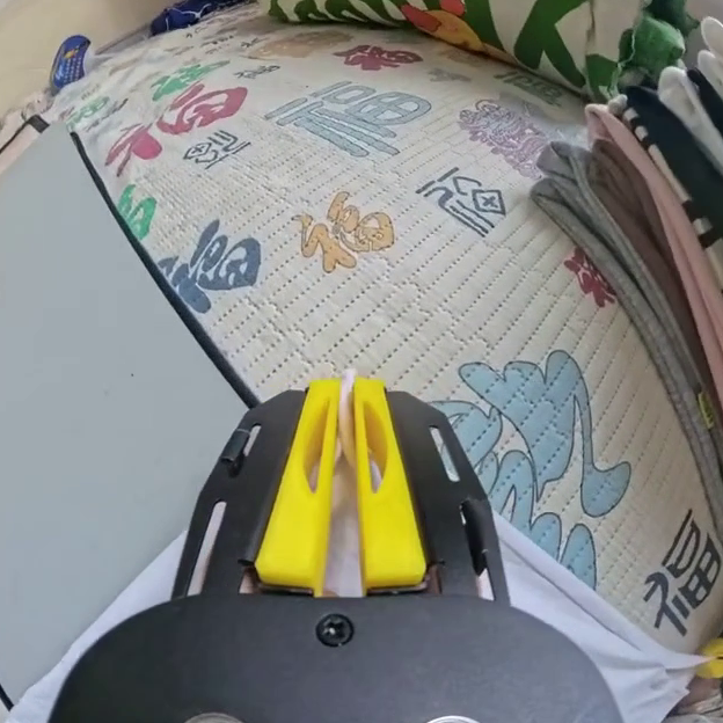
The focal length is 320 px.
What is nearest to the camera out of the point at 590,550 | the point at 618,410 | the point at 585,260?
the point at 590,550

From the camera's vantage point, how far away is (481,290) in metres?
0.28

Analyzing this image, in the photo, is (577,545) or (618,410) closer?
(577,545)

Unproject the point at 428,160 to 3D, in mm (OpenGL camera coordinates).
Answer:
(83, 244, -351)

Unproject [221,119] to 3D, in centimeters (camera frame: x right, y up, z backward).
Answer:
(-22.3, 40.2, -42.2)

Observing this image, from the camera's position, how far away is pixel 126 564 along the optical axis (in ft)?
0.59

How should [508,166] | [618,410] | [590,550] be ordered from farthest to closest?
[508,166] → [618,410] → [590,550]

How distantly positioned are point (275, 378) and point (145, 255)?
0.23 metres

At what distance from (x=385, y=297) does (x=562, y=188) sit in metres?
0.23

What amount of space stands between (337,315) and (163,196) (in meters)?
0.31

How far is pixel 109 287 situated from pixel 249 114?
1.186ft

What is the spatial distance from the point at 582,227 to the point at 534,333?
0.477 ft

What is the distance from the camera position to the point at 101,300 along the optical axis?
11.13 inches

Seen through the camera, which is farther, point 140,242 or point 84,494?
point 140,242

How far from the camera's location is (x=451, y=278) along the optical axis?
285 mm

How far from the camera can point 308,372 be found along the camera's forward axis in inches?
10.00

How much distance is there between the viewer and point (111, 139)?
0.47 m

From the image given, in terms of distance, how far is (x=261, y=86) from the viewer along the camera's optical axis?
474 mm

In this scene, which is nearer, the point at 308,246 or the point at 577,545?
the point at 577,545

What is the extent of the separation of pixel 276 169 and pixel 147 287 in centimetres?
20.8

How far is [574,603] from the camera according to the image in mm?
178

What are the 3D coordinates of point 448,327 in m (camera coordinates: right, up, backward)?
(0.073, 0.029, -0.267)

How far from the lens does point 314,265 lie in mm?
293
